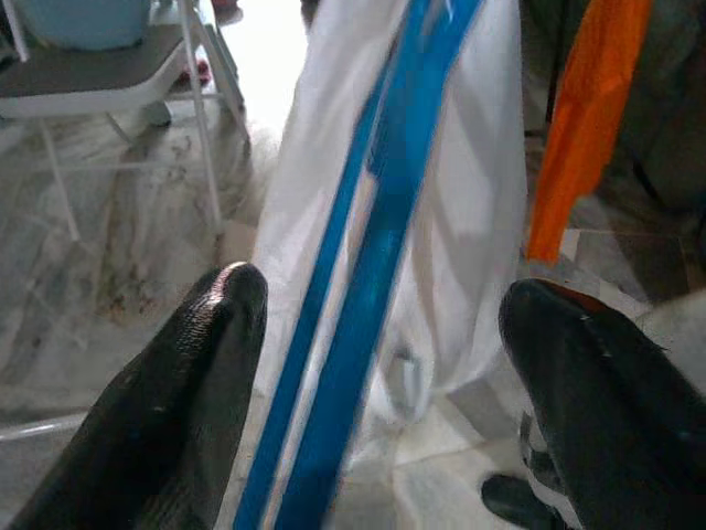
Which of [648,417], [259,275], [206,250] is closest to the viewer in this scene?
[648,417]

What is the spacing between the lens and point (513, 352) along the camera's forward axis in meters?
0.098

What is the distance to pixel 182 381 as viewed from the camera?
6.2 centimetres

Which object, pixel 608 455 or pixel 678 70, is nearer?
pixel 608 455

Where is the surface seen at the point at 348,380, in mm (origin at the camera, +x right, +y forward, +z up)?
(-2, 104, -27)

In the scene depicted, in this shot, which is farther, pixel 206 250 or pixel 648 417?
pixel 206 250

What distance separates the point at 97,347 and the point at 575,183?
96.9 cm

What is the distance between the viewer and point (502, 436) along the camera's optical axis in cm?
79.8

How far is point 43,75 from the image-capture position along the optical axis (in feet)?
2.956

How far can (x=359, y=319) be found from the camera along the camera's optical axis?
11.0 cm

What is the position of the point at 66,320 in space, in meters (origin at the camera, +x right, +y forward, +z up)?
(-0.624, 0.964, -0.124)

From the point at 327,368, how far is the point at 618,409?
0.200 ft

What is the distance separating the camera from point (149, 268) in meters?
1.036

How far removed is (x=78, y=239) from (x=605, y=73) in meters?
1.163

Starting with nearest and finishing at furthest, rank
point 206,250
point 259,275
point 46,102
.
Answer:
point 259,275, point 46,102, point 206,250

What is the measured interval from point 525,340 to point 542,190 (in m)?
0.796

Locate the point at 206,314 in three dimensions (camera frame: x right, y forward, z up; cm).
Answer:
(-2.5, 7.4, -0.8)

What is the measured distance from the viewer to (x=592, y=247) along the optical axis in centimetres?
101.7

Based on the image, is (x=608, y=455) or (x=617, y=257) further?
(x=617, y=257)

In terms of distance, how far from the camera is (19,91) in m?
0.870

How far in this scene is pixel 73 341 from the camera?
93.2cm

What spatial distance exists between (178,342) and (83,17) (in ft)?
3.750

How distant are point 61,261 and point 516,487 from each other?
109.2 centimetres
